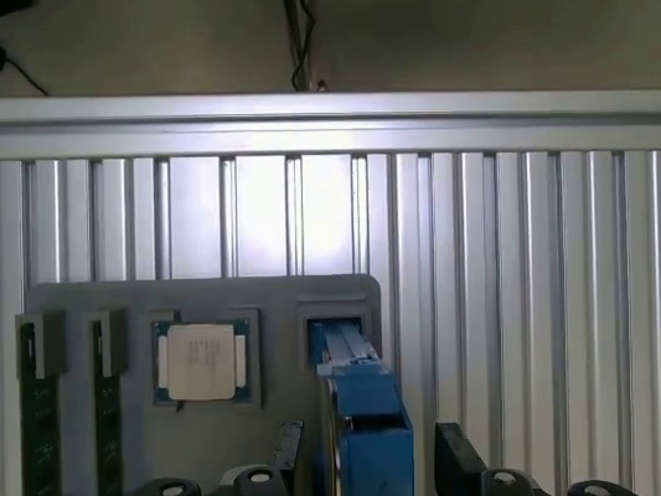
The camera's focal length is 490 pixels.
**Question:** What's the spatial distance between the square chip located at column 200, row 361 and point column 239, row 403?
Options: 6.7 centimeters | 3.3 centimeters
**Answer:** 3.3 centimeters

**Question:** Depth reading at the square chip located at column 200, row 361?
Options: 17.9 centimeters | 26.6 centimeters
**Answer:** 26.6 centimeters

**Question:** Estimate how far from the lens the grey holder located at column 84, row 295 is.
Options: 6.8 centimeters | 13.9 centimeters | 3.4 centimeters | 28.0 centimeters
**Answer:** 28.0 centimeters

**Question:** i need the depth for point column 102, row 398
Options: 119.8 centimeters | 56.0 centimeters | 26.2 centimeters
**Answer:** 26.2 centimeters

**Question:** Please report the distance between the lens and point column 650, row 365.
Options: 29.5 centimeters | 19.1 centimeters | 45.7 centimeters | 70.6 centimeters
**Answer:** 29.5 centimeters

